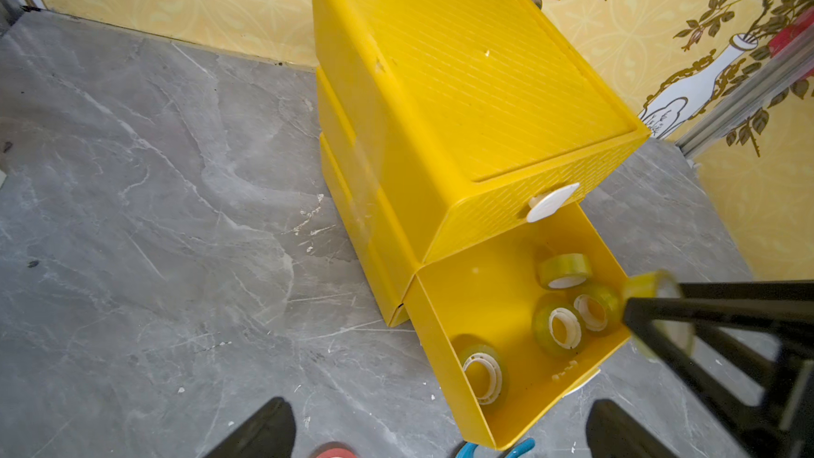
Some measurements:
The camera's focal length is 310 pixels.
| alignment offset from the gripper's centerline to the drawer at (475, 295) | 38mm to the right and 91mm down. |
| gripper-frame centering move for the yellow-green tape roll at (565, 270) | 123mm to the right and 70mm down. |
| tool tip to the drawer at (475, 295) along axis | 181mm. |
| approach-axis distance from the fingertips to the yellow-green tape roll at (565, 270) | 190mm. |
